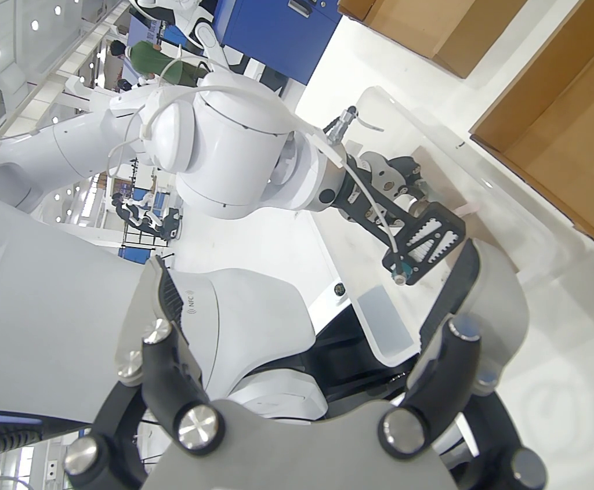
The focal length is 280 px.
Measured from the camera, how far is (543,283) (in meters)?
0.262

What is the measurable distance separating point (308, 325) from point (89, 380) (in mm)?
344

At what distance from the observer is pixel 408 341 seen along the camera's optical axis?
35.2cm

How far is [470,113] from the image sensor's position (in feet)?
1.116

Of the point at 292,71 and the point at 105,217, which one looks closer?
the point at 292,71

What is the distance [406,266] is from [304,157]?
12.7cm

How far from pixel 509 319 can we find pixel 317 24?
158.4 cm

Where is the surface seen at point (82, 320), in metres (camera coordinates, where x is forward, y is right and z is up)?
(0.303, -0.240, -0.086)

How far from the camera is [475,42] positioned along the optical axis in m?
0.313

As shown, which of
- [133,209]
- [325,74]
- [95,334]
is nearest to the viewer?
[95,334]

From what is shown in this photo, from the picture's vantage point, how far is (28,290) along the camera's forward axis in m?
0.272

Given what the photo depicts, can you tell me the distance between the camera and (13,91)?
4147 millimetres

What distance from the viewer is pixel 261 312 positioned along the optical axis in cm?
47.3

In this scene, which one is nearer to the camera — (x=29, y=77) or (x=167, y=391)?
(x=167, y=391)

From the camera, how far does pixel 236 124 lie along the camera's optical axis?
191 mm

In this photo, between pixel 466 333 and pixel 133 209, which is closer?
pixel 466 333

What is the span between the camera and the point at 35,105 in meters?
4.333

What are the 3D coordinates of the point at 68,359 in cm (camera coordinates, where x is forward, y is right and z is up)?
(28.2, -24.1, -12.2)

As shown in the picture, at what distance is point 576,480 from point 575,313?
14.6 cm

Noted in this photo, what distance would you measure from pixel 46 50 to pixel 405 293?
7.180 metres

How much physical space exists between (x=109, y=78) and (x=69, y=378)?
21.828 ft

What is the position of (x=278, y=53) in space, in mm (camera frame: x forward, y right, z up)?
(1300, -78, 925)

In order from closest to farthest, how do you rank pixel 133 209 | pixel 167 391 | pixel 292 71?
pixel 167 391 → pixel 292 71 → pixel 133 209
